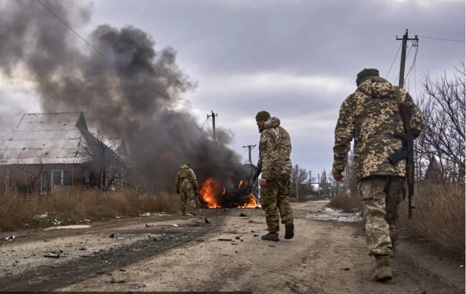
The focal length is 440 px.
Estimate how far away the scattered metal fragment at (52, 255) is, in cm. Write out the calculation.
Endpoints: (43, 254), (60, 255)
Actual span ~ 18.5 cm
Apparent span = sqrt((60 - 43)**2 + (255 - 254)**2) = 17 px
Depth = focal length * actual span / apparent span = 440 * 18.5 / 17 = 478.8 cm
